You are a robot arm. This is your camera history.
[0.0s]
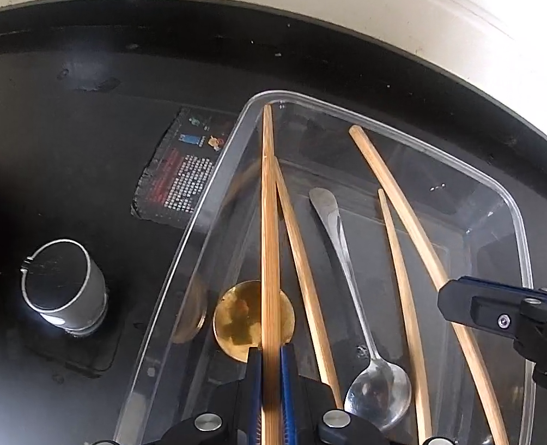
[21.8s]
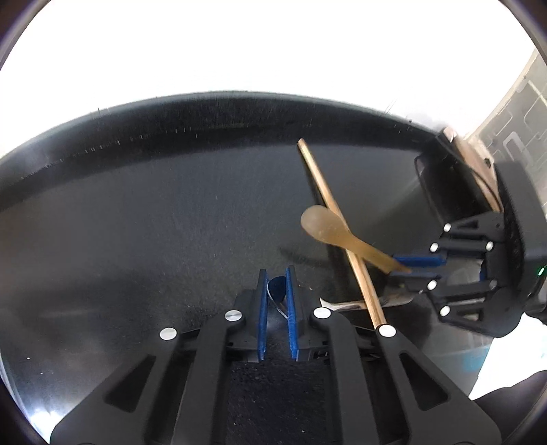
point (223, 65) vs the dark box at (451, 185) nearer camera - point (223, 65)
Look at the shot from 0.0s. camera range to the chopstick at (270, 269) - 133 mm
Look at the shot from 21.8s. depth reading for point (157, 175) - 167 mm
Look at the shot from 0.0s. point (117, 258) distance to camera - 144 mm
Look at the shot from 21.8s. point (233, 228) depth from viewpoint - 171 mm
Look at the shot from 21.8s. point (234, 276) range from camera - 155 mm
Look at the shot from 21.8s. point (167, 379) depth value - 44 mm
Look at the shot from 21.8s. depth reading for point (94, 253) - 122 mm
